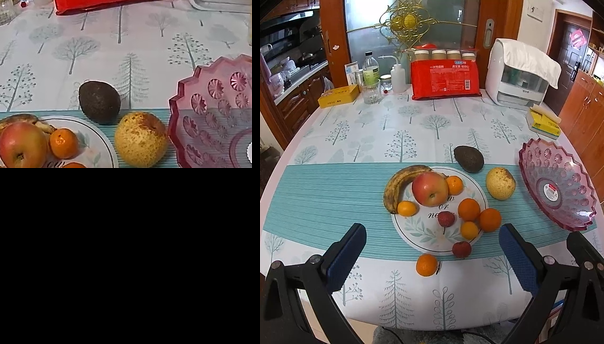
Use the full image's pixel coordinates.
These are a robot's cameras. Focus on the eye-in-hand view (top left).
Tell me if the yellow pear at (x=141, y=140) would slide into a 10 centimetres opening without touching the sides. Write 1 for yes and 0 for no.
1
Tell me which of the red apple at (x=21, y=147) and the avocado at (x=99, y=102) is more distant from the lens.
the avocado
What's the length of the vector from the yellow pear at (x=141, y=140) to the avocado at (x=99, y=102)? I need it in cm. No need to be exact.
about 10 centimetres
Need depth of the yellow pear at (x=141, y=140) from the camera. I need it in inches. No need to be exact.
about 13 inches
